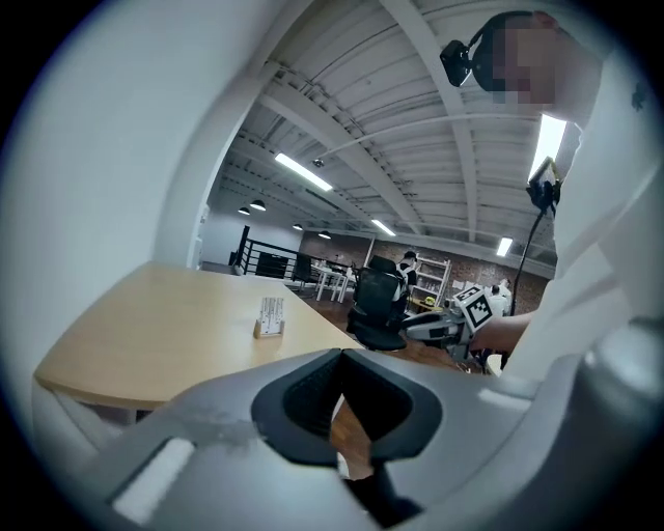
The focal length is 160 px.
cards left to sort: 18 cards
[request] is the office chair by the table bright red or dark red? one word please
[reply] black
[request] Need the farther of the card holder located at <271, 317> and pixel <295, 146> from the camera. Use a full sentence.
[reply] Given the card holder located at <271, 317> and pixel <295, 146>, the farther one from the lens is pixel <295, 146>.
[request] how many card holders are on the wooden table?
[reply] there is one card holder on the table.
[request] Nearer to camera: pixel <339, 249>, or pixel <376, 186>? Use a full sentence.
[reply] Of pixel <376, 186> and pixel <339, 249>, the one nearer the lens is pixel <376, 186>.
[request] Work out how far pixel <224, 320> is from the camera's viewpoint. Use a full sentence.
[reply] The z-distance from the camera to pixel <224, 320> is 0.48 metres.
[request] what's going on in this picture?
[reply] a gripper is held near a light wooden table with a small card holder on it, in an open office with a person standing close by on the right.
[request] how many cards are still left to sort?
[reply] there are 18 cards left to sort.
